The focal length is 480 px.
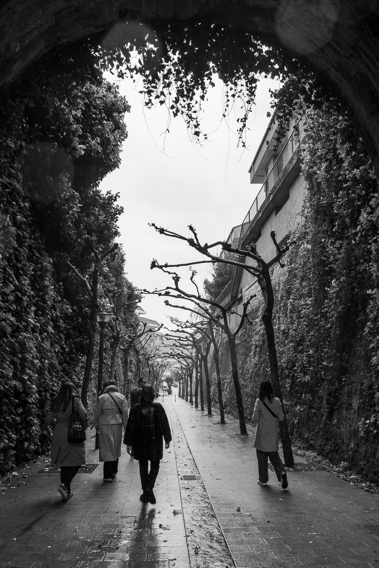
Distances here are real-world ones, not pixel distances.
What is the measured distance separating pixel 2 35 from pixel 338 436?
28.8 ft

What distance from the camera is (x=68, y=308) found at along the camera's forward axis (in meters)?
13.9

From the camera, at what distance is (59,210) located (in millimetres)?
12820

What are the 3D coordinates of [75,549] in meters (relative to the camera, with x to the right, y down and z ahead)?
(-1.12, 2.60, 4.66)

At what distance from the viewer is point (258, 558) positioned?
444 cm

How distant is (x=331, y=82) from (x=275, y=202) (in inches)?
583

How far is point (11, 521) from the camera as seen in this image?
18.5ft

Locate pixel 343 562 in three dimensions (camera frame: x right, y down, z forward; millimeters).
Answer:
(1401, 2531, 4312)

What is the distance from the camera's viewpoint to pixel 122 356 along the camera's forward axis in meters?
37.1

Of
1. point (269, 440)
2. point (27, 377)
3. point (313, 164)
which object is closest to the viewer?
point (269, 440)

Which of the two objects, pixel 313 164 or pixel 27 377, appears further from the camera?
pixel 313 164

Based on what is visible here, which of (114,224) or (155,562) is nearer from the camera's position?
(155,562)

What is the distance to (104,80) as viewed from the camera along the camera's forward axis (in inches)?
583

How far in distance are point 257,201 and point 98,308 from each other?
42.8ft

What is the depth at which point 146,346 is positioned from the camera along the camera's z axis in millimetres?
68812

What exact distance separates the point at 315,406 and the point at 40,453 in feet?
21.4

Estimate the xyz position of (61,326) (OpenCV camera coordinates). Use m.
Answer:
(-3.58, 1.19, 13.30)

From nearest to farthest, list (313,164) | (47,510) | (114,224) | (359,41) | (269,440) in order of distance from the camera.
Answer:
(359,41) < (47,510) < (269,440) < (313,164) < (114,224)

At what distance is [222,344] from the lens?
36.8 metres

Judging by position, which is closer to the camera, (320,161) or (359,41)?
(359,41)

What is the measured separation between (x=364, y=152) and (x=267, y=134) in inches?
676

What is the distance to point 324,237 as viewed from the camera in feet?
37.4

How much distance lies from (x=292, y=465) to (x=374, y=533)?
412 centimetres
